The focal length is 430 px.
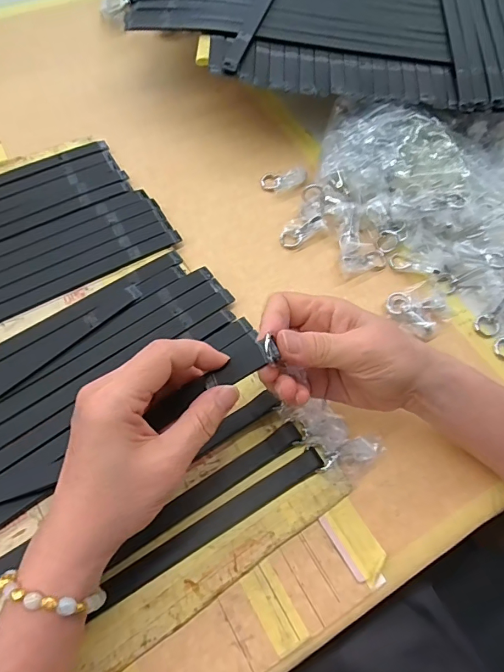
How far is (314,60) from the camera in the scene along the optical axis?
45.2 centimetres

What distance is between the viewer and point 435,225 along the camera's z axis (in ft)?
1.42

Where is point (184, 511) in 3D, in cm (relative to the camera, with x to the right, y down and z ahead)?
(-4.9, 12.8, 30.9)

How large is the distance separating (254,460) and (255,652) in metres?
0.12

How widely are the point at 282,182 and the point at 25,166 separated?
0.887 feet

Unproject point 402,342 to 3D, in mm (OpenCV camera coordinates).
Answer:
(101, 4, 286)

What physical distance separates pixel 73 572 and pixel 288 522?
0.14 meters

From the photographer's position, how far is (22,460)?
30.9 cm

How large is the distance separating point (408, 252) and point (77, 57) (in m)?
0.48

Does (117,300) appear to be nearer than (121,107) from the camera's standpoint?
Yes

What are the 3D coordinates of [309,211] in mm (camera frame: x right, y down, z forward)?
(60, -130, 443)

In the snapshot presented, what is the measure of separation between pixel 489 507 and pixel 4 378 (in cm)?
39.1

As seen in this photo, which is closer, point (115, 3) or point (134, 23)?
point (134, 23)

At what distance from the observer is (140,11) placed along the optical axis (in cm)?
46.3

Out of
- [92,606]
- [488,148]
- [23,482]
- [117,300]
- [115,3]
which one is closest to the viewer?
[92,606]

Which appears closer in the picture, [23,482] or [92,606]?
[92,606]

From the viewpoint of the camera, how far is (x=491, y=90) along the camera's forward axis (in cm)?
45.0

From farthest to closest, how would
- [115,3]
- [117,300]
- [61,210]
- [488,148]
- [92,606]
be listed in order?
[115,3]
[488,148]
[61,210]
[117,300]
[92,606]

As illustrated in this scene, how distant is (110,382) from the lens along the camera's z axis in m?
0.23

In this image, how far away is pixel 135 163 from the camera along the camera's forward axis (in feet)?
1.50

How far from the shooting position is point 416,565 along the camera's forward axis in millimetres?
303

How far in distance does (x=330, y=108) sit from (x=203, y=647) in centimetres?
52.7

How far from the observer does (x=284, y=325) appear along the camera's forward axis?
28.0cm
